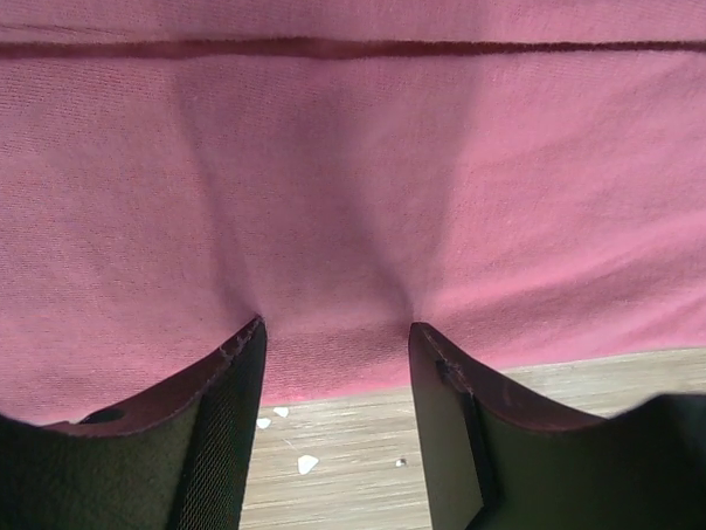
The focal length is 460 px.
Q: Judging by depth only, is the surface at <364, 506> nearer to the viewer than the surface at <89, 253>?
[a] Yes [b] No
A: b
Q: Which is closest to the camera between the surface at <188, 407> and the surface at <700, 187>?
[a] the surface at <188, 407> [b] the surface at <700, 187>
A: a
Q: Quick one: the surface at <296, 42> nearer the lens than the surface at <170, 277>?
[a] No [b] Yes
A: b
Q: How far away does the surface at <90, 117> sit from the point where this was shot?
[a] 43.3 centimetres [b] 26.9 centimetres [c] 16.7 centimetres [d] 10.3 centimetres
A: d
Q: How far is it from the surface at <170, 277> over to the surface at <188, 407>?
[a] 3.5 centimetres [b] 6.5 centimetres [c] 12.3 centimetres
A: b
